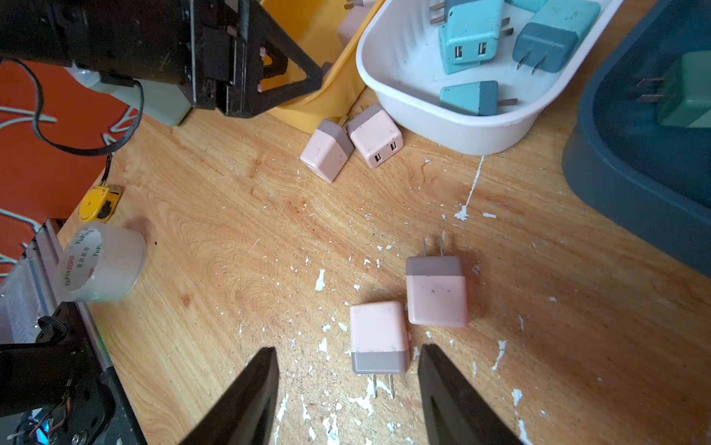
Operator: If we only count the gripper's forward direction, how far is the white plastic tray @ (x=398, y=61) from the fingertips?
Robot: 24.6 centimetres.
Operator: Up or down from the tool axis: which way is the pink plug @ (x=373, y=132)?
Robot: For pointing at the pink plug @ (x=373, y=132), the required vertical shift in the gripper's frame is up.
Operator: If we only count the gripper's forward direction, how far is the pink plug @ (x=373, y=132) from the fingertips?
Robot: 18.6 centimetres.
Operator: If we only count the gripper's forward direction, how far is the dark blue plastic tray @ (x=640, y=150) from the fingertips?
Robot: 12.1 centimetres.
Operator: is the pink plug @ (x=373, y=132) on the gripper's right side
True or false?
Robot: True
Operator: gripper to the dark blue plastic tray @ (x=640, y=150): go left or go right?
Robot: For the dark blue plastic tray @ (x=640, y=150), it's right.
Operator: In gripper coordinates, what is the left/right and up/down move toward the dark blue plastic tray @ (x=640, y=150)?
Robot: In the gripper's own frame, pointing the fingers straight at the dark blue plastic tray @ (x=640, y=150) calls for a shift of 21.2 centimetres to the right and 4.7 centimetres up.
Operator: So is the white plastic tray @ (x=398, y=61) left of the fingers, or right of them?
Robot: I'm going with right.
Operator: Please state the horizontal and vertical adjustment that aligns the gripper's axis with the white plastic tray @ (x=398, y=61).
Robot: In the gripper's frame, pointing the fingers straight at the white plastic tray @ (x=398, y=61) calls for a shift of 5.2 centimetres to the right and 10.7 centimetres up.
